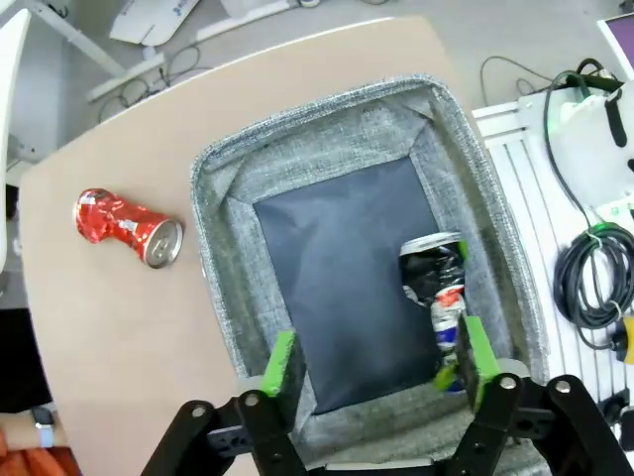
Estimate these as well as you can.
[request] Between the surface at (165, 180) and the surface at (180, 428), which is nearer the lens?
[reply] the surface at (180, 428)
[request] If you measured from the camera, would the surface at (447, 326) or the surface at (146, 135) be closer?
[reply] the surface at (447, 326)
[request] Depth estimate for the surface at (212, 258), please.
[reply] about 10.2 in
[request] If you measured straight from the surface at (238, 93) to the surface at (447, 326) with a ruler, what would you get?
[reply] about 12.1 in
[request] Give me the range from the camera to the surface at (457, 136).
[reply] about 10.6 in
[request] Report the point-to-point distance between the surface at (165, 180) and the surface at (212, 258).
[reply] about 6.0 in
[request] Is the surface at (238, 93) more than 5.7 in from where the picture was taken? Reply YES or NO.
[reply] YES
